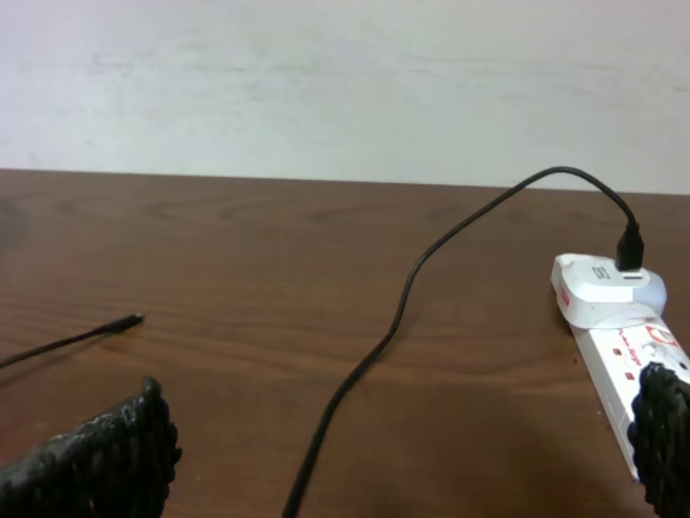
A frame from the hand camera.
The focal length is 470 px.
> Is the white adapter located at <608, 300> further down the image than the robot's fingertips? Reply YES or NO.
NO.
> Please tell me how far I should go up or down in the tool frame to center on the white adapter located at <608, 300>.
3.6 in down.
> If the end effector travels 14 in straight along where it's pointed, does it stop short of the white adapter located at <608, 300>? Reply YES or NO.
NO.
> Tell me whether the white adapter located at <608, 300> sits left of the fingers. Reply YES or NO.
NO.
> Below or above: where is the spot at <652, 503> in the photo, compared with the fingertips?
Below.
